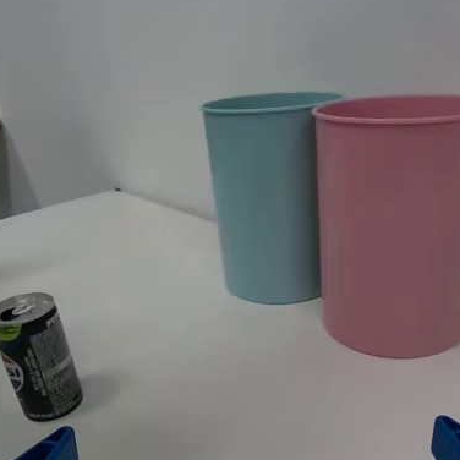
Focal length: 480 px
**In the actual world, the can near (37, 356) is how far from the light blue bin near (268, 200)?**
27.7 cm

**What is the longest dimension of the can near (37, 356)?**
11.2 cm

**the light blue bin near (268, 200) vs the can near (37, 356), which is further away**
the light blue bin

